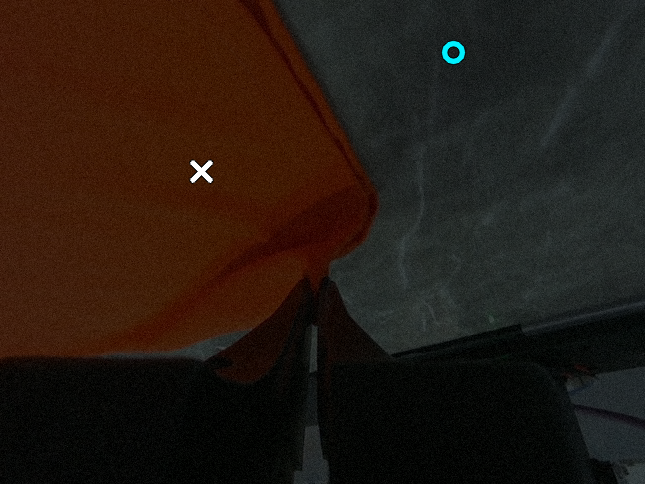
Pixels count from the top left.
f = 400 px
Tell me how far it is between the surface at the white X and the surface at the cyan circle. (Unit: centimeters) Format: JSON {"answer_cm": 9.8}
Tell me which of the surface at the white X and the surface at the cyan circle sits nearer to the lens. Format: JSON {"answer": "surface at the cyan circle"}
